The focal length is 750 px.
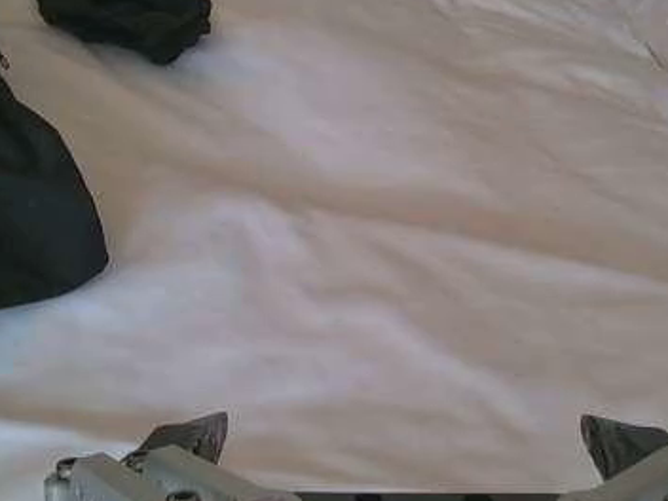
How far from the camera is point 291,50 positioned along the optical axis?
620 millimetres

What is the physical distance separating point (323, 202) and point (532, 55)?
1.357ft

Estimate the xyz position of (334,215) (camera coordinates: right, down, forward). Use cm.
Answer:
(0.1, -2.0, 43.6)

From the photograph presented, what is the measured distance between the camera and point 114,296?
0.345 metres

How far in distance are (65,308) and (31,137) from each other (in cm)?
8.1

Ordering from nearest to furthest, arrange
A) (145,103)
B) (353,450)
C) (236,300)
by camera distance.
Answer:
(353,450) < (236,300) < (145,103)

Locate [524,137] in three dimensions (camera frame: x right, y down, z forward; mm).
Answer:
(151, -90, 584)

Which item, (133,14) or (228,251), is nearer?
(228,251)

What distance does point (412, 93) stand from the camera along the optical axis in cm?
60.2

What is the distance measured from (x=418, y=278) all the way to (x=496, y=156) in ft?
0.608

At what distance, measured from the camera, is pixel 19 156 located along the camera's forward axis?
0.337 meters

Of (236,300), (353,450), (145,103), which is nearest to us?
(353,450)

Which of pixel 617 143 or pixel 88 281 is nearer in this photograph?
pixel 88 281

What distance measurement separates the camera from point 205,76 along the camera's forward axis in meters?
0.554

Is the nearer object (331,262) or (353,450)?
(353,450)

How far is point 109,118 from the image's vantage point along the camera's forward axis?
47.2cm

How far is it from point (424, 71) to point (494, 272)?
280 millimetres

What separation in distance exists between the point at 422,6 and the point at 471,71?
212 millimetres

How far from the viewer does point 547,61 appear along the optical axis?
75.6cm

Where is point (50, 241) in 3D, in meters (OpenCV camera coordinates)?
(-0.123, -0.004, 0.330)

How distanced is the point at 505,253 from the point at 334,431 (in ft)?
0.592

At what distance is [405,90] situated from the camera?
60.6 centimetres

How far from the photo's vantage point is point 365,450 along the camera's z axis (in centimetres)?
30.0
